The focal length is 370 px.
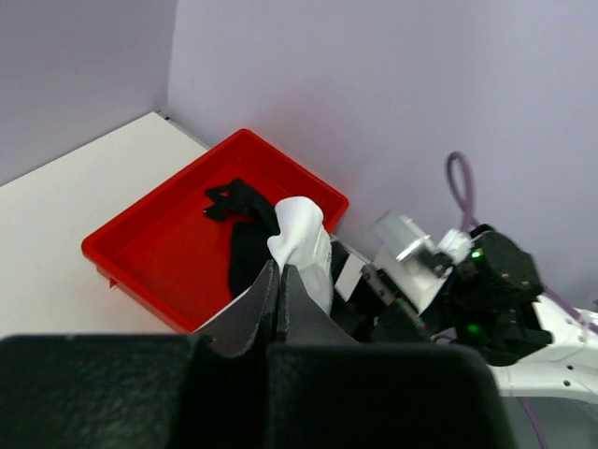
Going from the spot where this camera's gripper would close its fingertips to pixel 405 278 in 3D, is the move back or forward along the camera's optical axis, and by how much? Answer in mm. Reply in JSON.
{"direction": "forward", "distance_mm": 144}

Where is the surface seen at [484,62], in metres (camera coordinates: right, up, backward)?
(0.281, 0.248, -0.544)

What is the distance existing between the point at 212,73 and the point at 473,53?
505mm

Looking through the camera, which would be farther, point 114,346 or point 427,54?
point 427,54

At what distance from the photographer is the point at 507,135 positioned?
0.587 metres

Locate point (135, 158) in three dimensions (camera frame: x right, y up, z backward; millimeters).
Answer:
(-336, 141, -752)

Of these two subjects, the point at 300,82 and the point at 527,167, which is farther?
the point at 300,82

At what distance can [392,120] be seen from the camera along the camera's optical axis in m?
0.658

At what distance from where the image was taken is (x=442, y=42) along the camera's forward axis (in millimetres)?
555

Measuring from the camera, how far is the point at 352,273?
0.784m

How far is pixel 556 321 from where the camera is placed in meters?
0.379

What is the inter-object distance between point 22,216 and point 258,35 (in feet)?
1.696

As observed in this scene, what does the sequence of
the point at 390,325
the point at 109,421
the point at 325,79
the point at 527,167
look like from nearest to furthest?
the point at 109,421
the point at 390,325
the point at 527,167
the point at 325,79

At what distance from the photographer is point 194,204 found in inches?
28.93

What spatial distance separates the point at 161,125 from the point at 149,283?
40.2cm

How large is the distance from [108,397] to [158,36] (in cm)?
84.2

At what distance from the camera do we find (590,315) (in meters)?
0.399

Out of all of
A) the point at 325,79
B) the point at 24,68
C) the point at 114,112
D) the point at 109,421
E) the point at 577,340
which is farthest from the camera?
the point at 114,112

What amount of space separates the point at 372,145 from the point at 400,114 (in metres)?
0.081

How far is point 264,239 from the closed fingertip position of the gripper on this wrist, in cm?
54.0

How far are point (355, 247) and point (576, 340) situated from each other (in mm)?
527

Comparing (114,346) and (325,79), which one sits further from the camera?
(325,79)

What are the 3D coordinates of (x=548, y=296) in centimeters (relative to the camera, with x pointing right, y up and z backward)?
(27.7, -7.7, -39.9)

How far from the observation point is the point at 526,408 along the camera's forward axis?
2.432 ft

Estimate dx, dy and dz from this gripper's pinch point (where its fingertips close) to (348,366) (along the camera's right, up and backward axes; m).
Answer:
(0.010, 0.005, 0.117)

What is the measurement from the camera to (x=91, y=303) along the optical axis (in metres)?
0.556

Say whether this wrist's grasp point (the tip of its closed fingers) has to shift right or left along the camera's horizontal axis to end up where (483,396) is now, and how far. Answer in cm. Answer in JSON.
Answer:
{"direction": "right", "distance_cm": 2.2}
